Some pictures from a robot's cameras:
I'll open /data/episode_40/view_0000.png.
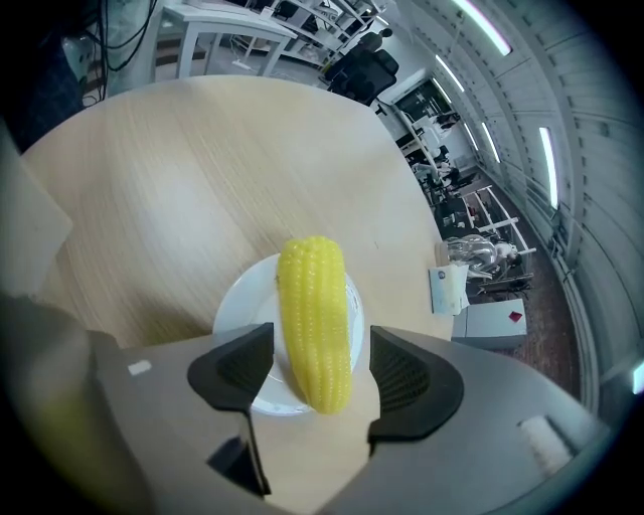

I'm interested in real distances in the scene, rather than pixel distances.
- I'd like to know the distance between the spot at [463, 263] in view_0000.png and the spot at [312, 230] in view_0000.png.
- about 536 mm
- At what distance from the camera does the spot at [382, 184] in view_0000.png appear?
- about 319 mm
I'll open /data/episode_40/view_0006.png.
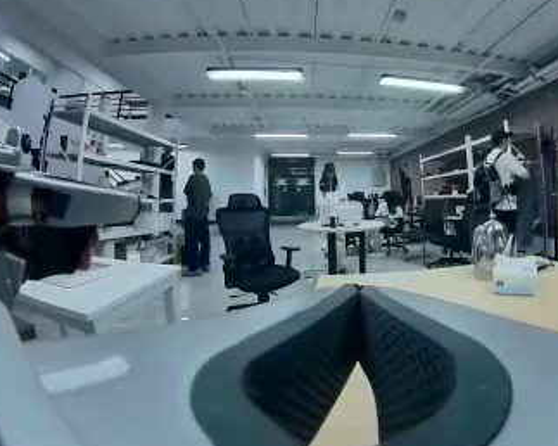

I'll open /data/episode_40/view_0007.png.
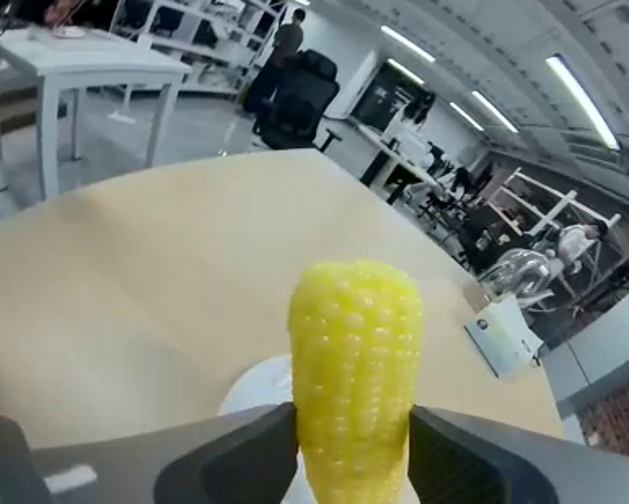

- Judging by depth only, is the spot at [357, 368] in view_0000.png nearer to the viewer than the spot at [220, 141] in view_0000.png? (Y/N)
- N
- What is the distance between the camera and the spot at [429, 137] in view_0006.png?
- about 4444 mm
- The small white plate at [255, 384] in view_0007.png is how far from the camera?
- about 180 mm
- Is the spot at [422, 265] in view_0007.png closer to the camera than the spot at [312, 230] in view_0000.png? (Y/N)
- N
